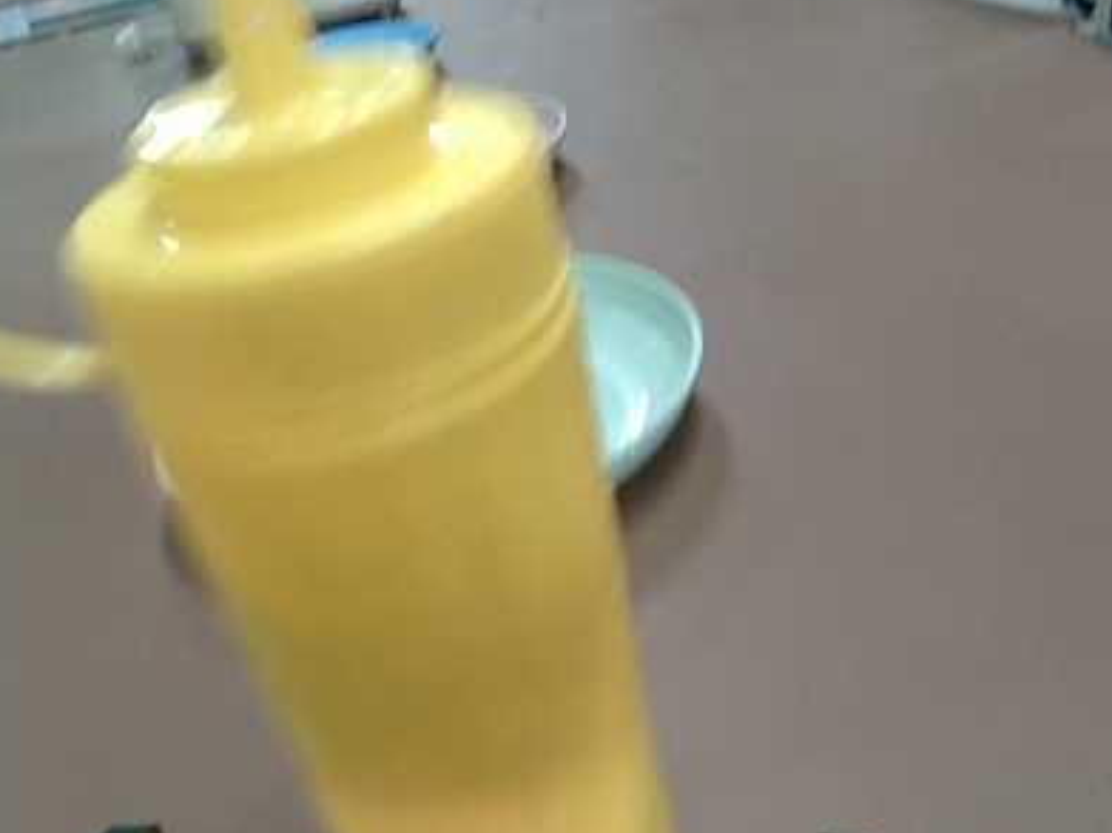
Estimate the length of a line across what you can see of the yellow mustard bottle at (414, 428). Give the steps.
Actual size ≈ 5.6 cm
Edge pixels: (188, 530), (578, 356)
Size in pixels = √((578 − 188)² + (530 − 356)²) = 427 px
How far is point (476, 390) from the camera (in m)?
0.13
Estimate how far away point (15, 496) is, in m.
0.43
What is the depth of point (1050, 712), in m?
0.26
